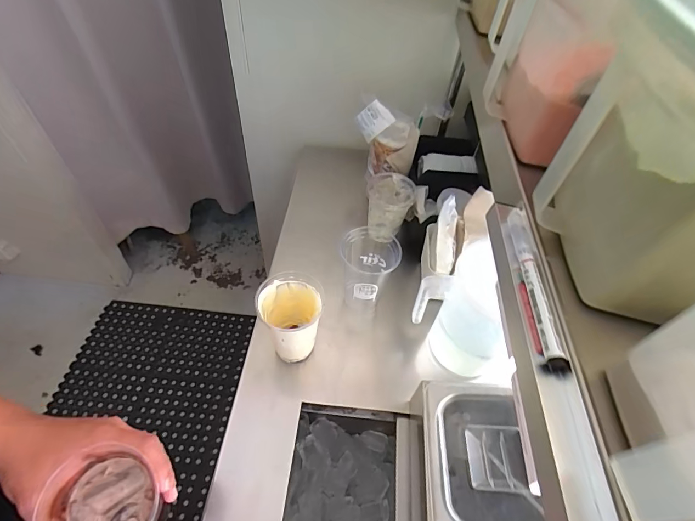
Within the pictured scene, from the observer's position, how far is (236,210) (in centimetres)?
168.7

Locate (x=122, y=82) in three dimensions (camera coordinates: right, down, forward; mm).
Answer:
(-734, -581, 1196)

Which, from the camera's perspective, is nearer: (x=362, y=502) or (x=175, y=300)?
(x=362, y=502)

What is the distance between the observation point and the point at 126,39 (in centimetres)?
109.9

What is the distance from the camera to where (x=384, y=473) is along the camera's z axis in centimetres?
68.3

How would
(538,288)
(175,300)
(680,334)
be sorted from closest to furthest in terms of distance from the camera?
(680,334) < (538,288) < (175,300)

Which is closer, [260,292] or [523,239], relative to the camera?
[523,239]

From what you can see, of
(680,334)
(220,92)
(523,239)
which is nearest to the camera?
(680,334)

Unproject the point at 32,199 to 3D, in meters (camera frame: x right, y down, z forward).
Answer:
(-1.034, -0.199, 1.206)

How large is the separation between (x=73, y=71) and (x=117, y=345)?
3.103ft

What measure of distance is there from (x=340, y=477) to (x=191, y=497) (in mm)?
789

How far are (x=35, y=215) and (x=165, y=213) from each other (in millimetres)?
433

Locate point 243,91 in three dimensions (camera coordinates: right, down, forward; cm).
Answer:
(-28.2, -45.9, 99.3)

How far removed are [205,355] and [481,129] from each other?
4.129ft

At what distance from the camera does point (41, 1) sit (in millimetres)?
917

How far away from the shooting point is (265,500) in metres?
0.590

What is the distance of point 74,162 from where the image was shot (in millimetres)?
1260

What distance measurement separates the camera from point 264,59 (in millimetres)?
815

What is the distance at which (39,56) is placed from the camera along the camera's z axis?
3.230ft

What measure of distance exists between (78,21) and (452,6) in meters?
1.005

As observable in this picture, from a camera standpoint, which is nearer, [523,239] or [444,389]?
[523,239]

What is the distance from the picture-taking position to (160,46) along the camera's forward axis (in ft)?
3.635

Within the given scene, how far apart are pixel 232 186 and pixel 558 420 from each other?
146.2 centimetres
